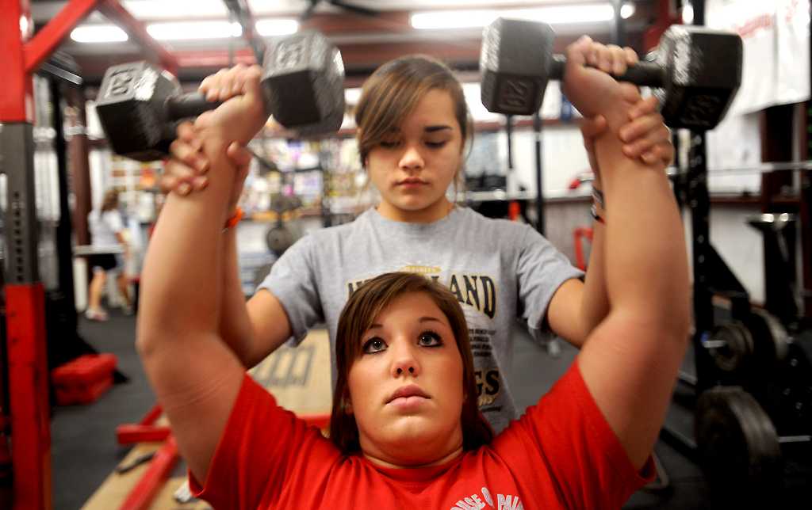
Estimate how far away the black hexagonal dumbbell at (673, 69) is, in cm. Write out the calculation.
Edges: (479, 61), (741, 81)
Actual span ≈ 27.7 cm
Apparent span = √((741 - 479)² + (81 - 61)²) = 263 px
Focal length ≈ 560 px
Distance from the camera = focal length × actual span / apparent span = 560 × 27.7 / 263 = 59.0 cm
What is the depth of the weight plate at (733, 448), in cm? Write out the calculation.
Edges: (725, 386), (747, 509)
Actual span ≈ 39.9 cm
Apparent span = √((747 - 725)² + (509 - 386)²) = 125 px
Distance from the camera = focal length × actual span / apparent span = 560 × 39.9 / 125 = 178.8 cm
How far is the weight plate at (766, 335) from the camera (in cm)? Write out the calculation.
Edges: (765, 309), (765, 363)
Actual span ≈ 20.4 cm
Apparent span = 363 - 309 = 54 px
Distance from the camera = focal length × actual span / apparent span = 560 × 20.4 / 54 = 211.6 cm
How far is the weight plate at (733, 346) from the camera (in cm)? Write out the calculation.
Edges: (730, 320), (730, 372)
Actual span ≈ 20.4 cm
Apparent span = 372 - 320 = 52 px
Distance from the camera = focal length × actual span / apparent span = 560 × 20.4 / 52 = 219.7 cm
